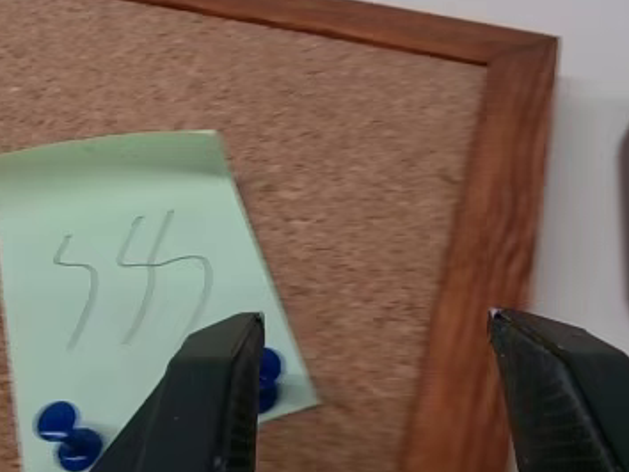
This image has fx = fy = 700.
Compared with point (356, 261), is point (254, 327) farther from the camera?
no

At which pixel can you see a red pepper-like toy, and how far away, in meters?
I can't spot any red pepper-like toy.

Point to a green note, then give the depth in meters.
(134, 290), 0.138 m

